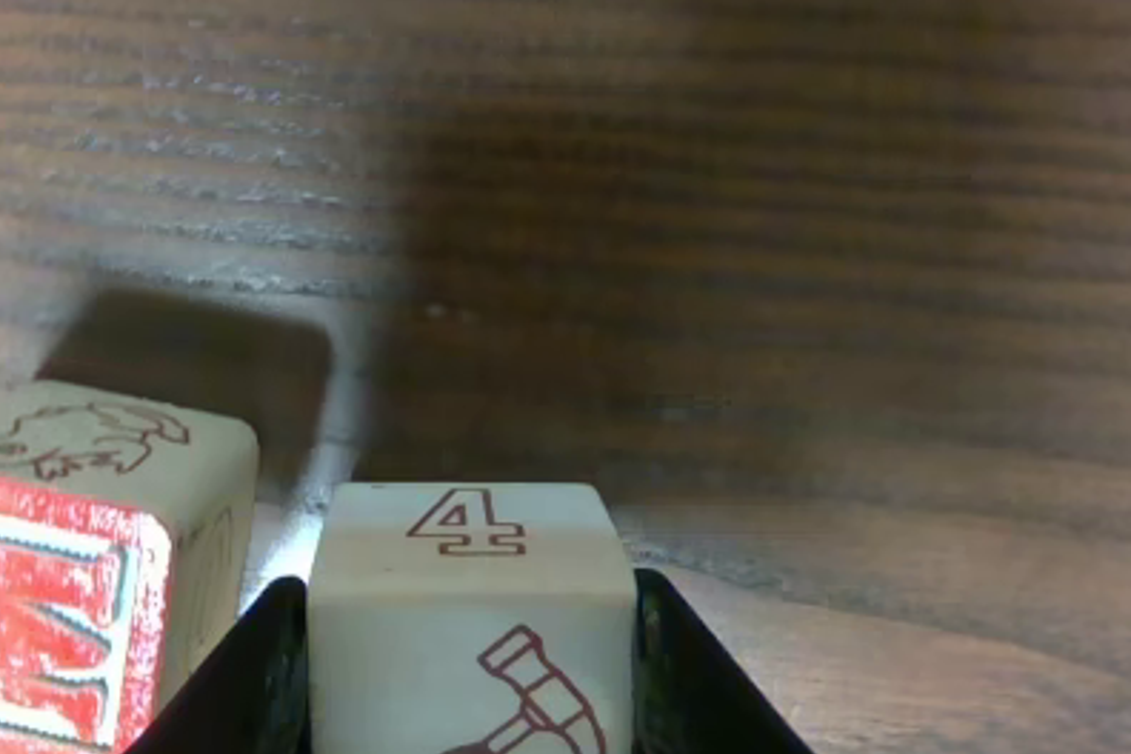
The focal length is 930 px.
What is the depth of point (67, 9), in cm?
10.7
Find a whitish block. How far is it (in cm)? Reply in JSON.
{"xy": [58, 518], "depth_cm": 8.6}
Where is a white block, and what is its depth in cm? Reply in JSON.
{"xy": [472, 578], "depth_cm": 8.4}
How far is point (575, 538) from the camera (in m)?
0.093
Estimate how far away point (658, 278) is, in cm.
10.8
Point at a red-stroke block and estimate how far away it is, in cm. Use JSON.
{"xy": [15, 569], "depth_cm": 8.7}
